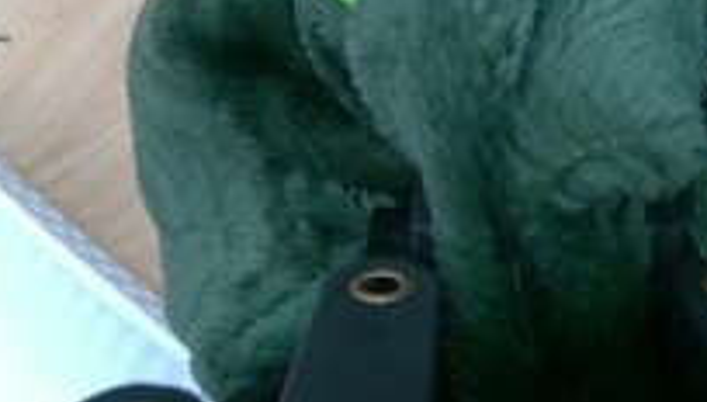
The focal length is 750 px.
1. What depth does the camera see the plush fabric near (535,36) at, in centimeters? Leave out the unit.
7.6
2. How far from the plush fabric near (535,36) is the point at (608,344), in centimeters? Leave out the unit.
3.3
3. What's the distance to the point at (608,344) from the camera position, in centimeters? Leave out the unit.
7.7
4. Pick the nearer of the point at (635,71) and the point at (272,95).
point at (635,71)
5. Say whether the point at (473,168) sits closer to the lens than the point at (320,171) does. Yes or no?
yes
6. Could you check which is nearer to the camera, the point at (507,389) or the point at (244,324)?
point at (507,389)
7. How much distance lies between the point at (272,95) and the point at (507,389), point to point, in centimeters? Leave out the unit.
7.0
